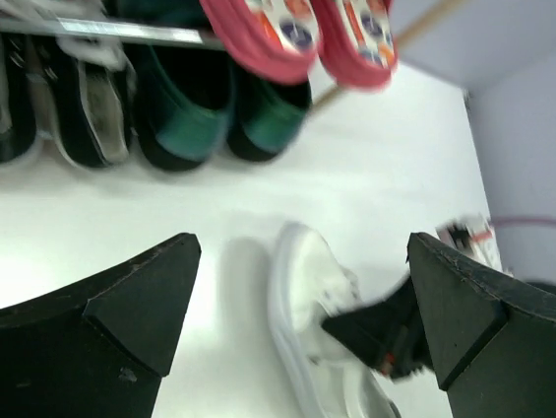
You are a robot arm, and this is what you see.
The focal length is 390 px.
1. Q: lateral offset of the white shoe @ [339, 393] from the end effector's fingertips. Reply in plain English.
The sideways correction needed to align the end effector with the white shoe @ [339, 393] is 1.1 inches right.
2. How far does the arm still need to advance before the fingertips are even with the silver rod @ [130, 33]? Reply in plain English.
To be level with the silver rod @ [130, 33], the gripper must still advance 6.2 inches.
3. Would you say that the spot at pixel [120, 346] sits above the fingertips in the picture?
No.
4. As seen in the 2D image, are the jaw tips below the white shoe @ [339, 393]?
No.
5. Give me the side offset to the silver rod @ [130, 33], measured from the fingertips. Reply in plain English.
The arm's lateral step to align the jaws with the silver rod @ [130, 33] is 4.5 inches left.
